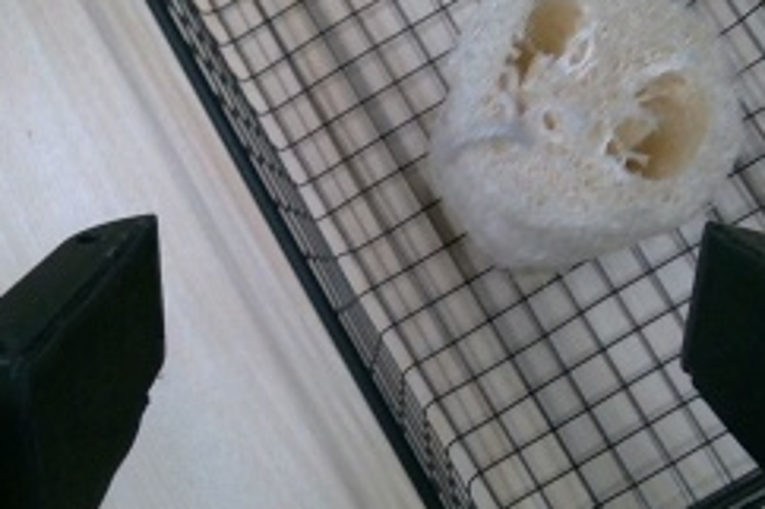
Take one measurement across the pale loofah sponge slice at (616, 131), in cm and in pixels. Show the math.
Actual size ~ 5.9 cm
Edge pixels: (446, 95), (733, 157)
Apparent size = sqrt((733 - 446)**2 + (157 - 95)**2) = 294 px
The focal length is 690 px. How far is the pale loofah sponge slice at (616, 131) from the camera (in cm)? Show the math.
Distance from the camera = focal length * actual size / apparent size = 690 * 5.9 / 294 = 13.8 cm
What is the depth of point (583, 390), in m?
0.211
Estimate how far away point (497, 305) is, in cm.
21.5
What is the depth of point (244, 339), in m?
0.219
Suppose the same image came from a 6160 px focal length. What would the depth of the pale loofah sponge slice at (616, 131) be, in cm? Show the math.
Distance from the camera = focal length * actual size / apparent size = 6160 * 5.9 / 294 = 123.6 cm
